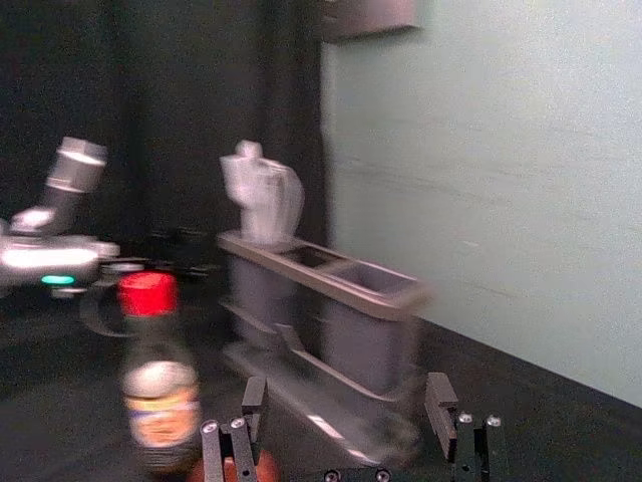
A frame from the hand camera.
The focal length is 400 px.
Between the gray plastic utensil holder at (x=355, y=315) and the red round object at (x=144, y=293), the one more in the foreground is the red round object.
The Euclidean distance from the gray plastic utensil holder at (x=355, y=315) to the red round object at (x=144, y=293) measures 16 cm.
